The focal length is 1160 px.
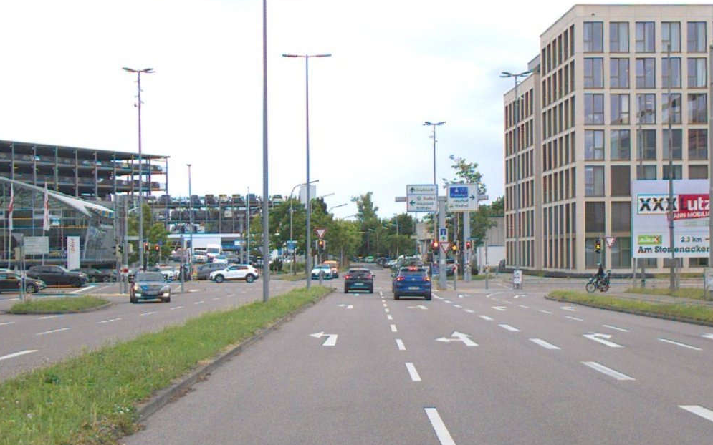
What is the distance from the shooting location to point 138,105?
254ft

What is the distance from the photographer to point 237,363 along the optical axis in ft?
62.0

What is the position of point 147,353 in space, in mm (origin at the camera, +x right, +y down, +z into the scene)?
(-3070, 1837, 16917)

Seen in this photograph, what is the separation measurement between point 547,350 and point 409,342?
3.62 m

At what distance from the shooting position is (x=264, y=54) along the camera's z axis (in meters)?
37.8

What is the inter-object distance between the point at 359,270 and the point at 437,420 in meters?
56.5

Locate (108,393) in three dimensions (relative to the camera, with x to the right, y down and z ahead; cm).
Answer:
(-240, 158, 1117)

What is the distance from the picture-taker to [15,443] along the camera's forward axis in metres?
8.28

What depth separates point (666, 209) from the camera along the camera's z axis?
65.8m

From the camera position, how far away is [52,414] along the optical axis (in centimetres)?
1002

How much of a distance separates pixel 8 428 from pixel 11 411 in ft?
6.24

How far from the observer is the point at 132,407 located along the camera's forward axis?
11.3m

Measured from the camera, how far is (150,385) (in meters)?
13.0

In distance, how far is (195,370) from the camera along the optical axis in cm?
1604

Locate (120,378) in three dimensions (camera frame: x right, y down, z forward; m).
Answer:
(-2.76, 1.74, 13.46)
